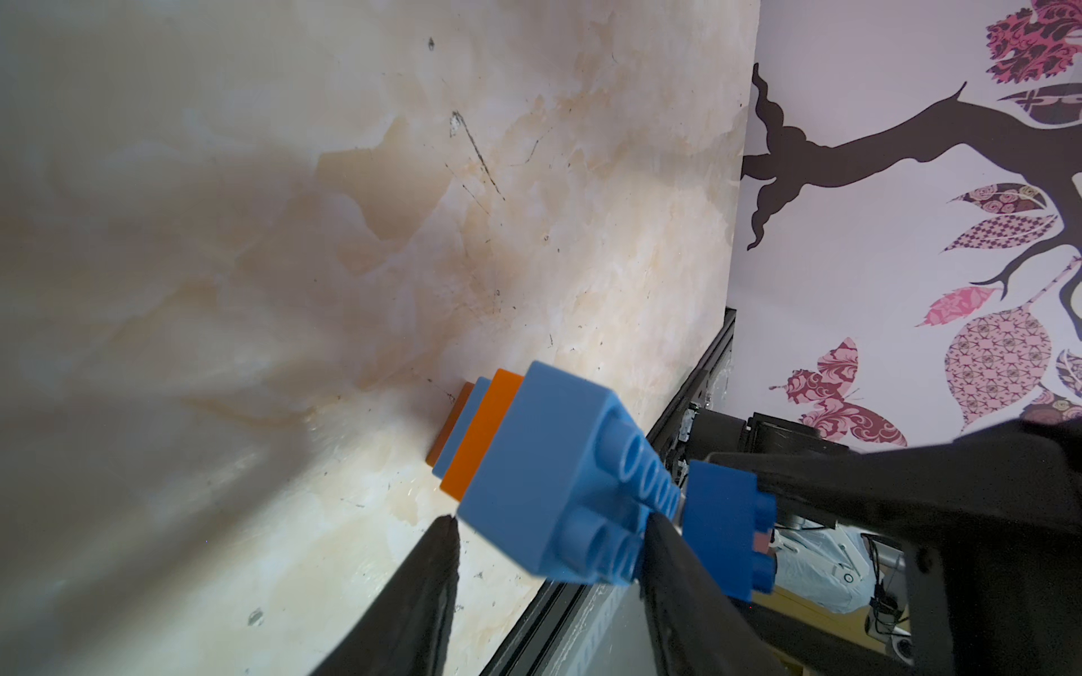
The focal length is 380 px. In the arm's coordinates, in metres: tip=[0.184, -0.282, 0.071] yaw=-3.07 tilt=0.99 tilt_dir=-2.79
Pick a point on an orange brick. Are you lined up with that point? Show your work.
Orange brick: at (434, 449)
Going straight down, the gripper lands at: (405, 462)
Error right in the picture ≈ 0.012 m
Error up in the picture ≈ -0.001 m
Picture right, in the arm's axes = (cos(yaw), sin(yaw)) = (cos(-3.07), sin(-3.07)) = (-0.997, -0.072)
Picture up, in the arm's axes = (-sin(yaw), cos(yaw)) = (0.072, -0.997)
Move = error right · picture right + error up · picture up = 0.012 · (-0.997, -0.072) + (-0.001) · (0.072, -0.997) = (-0.012, 0.000) m
Goal = tip + move = (0.184, -0.282) + (-0.012, 0.000) = (0.172, -0.282) m
Distance to move = √((-0.012)² + 0.000²) = 0.012 m
Lined up (within 0.02 m)? 0.012 < 0.02, so yes
